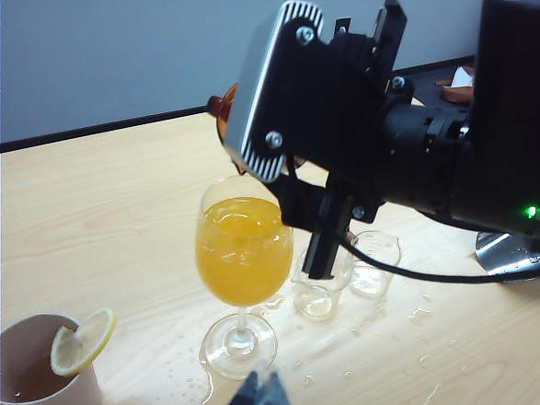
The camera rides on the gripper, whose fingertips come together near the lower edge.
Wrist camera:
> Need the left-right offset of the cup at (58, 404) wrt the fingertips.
Left 17.1cm
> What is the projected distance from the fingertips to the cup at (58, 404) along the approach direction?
Roughly 13.8cm
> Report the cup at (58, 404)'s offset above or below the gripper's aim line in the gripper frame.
Down 18.7cm
